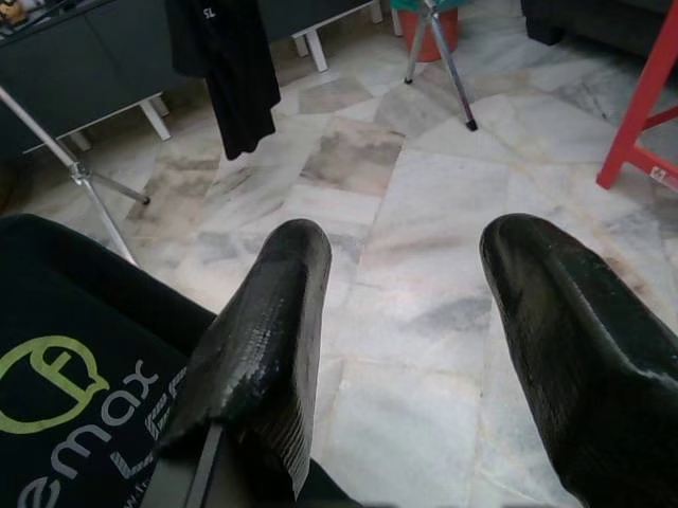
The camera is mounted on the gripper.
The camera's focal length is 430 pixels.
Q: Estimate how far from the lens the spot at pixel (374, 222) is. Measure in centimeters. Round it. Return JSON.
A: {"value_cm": 110}
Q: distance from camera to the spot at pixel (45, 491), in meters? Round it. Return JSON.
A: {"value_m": 0.26}
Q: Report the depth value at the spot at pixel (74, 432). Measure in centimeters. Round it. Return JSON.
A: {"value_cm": 28}
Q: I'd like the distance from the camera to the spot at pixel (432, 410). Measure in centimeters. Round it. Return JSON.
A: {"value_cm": 77}
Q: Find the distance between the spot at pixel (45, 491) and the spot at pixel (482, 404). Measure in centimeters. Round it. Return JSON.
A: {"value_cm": 67}
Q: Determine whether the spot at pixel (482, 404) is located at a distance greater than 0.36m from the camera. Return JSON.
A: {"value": true}
